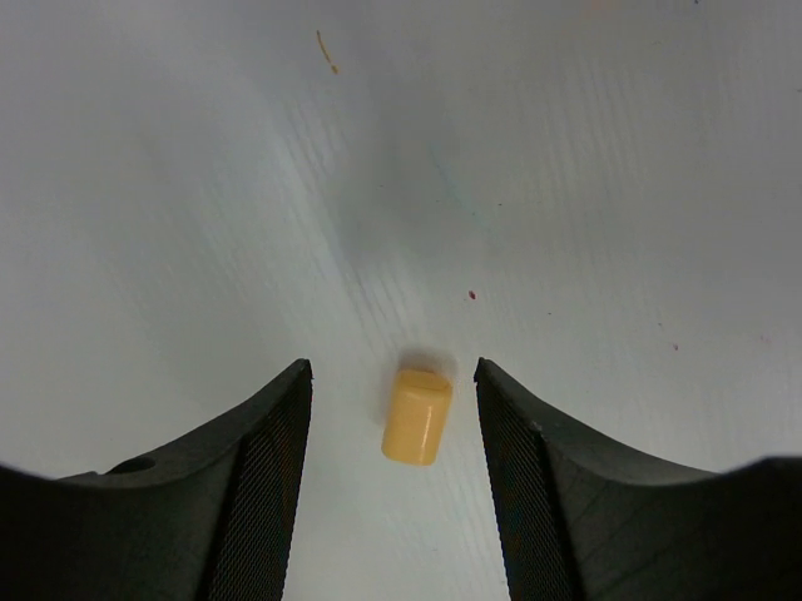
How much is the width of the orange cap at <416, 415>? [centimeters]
2.3 cm
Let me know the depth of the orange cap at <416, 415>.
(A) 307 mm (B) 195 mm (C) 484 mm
B
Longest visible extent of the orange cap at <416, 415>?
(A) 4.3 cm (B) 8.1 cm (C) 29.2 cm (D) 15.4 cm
A
